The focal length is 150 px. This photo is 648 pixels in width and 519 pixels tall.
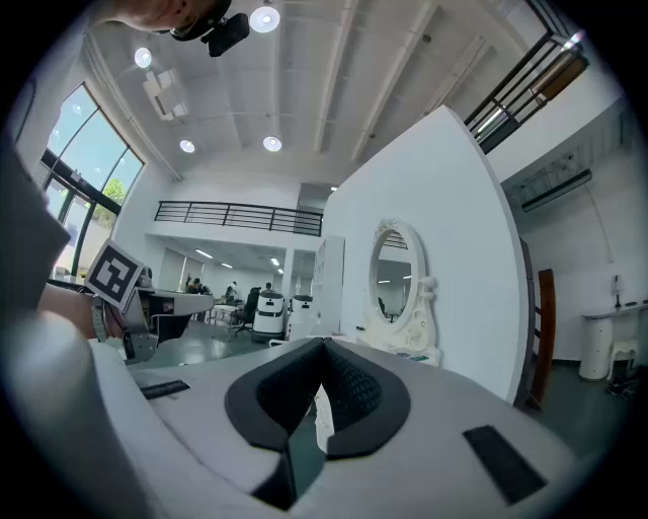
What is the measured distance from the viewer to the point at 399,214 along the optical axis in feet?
2.888

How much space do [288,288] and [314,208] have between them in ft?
9.477

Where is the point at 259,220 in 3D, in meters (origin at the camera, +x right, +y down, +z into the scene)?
(-1.937, -1.155, 4.350)

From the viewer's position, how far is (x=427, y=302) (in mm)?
557

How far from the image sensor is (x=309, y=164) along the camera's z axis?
5.072 m

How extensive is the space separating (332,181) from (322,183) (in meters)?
0.367

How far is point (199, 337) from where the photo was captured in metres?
2.580

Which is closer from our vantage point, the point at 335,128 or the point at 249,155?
the point at 335,128

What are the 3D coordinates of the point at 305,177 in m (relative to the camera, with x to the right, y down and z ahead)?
(-0.642, -2.817, 4.941)

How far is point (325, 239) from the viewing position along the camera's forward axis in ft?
6.815

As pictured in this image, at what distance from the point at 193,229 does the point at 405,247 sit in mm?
5492

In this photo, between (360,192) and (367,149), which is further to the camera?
(367,149)

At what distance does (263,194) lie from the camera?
15.458 ft

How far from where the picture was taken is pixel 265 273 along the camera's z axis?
553.5 cm

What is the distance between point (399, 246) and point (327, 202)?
11.475 feet

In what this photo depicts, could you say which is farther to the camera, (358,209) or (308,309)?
(308,309)

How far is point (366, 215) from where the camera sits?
1.399 metres
